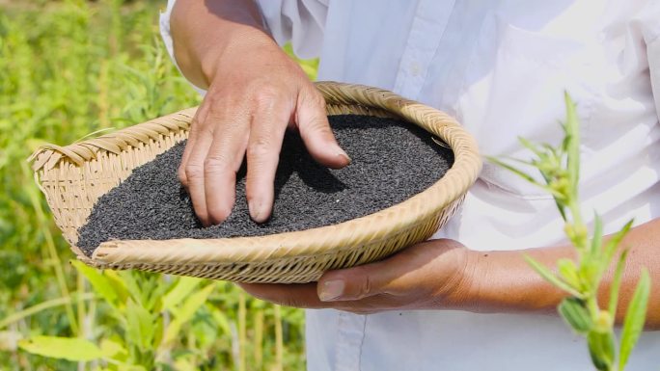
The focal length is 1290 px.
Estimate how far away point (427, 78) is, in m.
1.173
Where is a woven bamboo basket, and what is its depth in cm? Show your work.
Position in the image: (269, 251)
Edge pixels: (49, 205), (466, 190)
Apparent size = sqrt((466 - 49)^2 + (205 - 190)^2) = 417 px
Actual size ≈ 33.0 cm
Depth = focal length * actual size / apparent size = 1290 * 33.0 / 417 = 102.1 cm
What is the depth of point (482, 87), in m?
1.115
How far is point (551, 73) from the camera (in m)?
1.088
